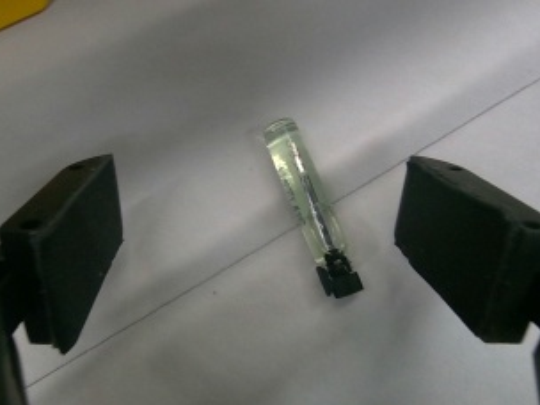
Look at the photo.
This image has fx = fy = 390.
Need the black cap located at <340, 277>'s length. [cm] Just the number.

1.2

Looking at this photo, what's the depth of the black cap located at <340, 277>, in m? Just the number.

0.101

